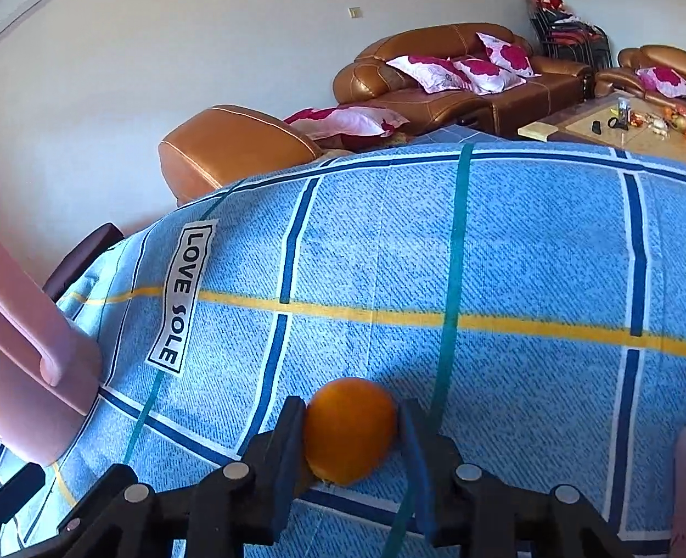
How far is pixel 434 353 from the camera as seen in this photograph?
125 mm

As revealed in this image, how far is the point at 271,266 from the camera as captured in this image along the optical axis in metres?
0.169

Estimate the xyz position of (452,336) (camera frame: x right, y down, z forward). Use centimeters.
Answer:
(4.2, 2.1, 12.4)

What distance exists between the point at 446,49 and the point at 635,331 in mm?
2629

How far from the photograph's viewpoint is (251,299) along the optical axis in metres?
0.168

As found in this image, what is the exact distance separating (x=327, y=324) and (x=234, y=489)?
0.090 metres

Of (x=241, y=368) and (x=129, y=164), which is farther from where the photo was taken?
(x=129, y=164)

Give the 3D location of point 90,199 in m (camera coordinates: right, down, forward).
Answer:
(-1.522, -0.538, 1.587)

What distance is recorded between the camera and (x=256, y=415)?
145 mm

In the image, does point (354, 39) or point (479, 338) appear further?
point (354, 39)

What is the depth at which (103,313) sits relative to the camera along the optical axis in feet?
0.874

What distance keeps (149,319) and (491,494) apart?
0.726ft

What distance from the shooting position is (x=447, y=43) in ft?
6.517

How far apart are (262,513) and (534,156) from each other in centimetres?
16.5

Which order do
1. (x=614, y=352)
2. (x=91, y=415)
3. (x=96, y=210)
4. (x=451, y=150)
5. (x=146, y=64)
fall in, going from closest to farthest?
(x=614, y=352) < (x=451, y=150) < (x=91, y=415) < (x=146, y=64) < (x=96, y=210)

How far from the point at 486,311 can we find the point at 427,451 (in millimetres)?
63

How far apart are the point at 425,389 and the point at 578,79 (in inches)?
122.47

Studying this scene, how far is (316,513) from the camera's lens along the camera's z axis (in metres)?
0.106

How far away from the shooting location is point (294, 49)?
1.826 m

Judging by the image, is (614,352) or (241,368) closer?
(614,352)

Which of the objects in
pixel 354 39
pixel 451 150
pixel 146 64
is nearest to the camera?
pixel 451 150

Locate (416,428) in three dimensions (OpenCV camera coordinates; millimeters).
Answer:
(22, 43, 91)

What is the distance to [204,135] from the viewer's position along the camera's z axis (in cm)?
88.0
